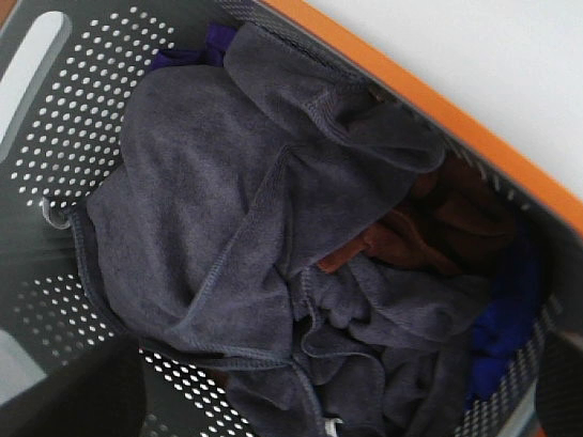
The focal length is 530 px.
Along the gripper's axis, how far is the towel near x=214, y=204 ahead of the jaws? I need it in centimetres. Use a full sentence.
The remaining forward travel before the fingers are even with the towel near x=214, y=204 is 24.3cm.
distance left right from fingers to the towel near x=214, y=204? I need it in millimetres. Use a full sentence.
Lining my fingers up with the towel near x=214, y=204 takes a sideways move of 82mm left.
